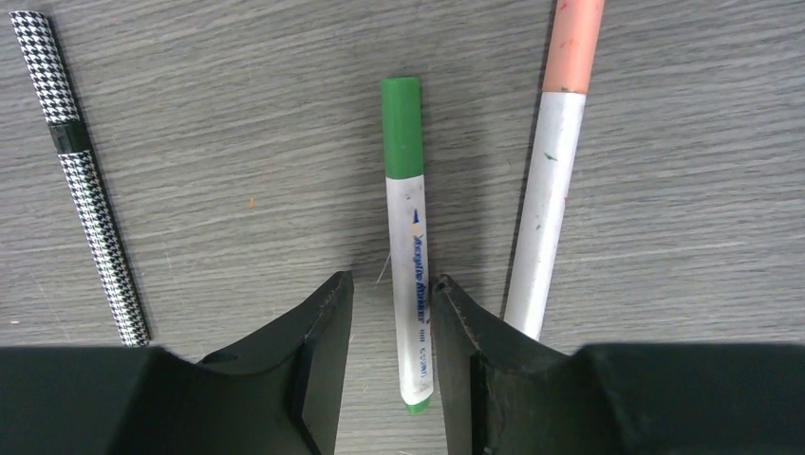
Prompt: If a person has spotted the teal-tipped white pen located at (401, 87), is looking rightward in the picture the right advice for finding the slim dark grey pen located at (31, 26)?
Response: no

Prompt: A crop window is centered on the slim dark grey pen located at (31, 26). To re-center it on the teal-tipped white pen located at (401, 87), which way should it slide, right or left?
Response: right

